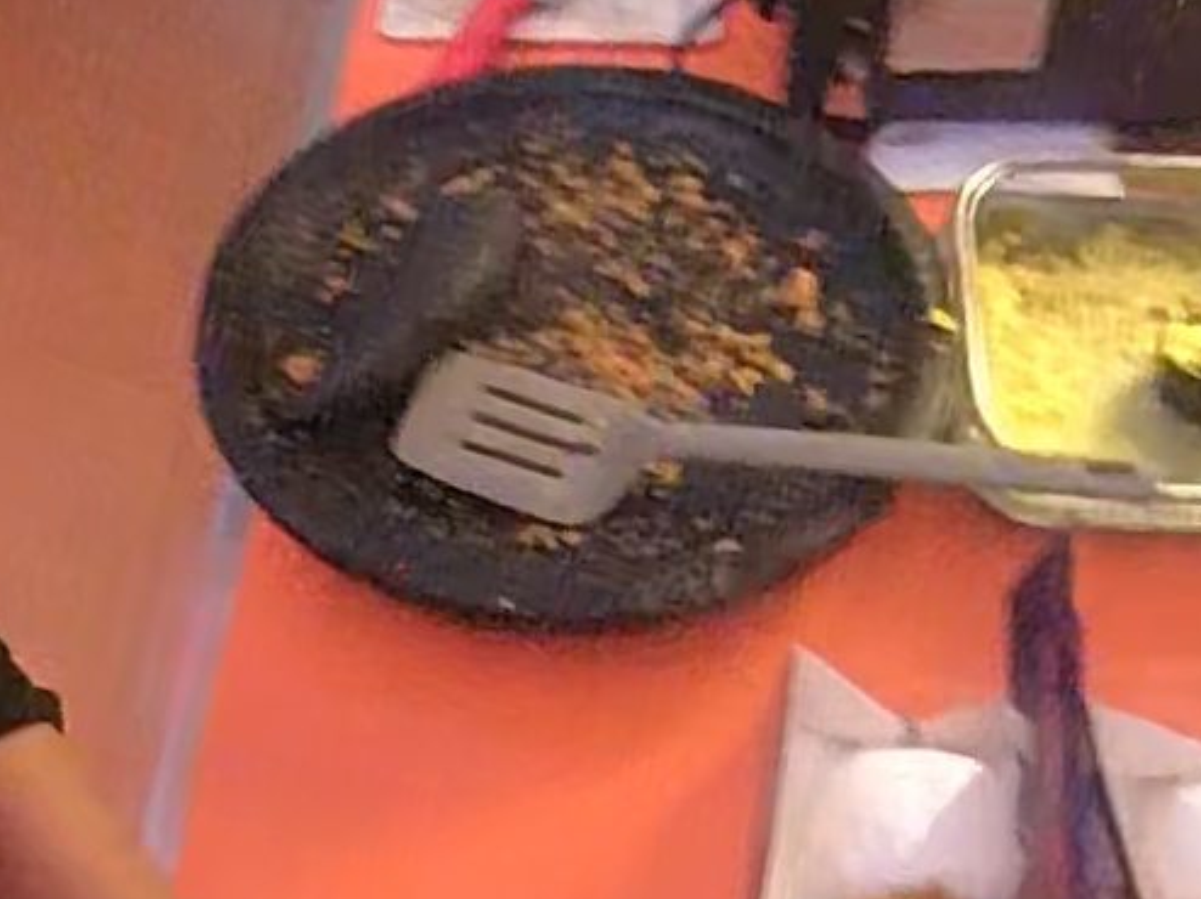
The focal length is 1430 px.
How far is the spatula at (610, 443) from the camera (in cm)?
60.9
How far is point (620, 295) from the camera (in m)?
0.673
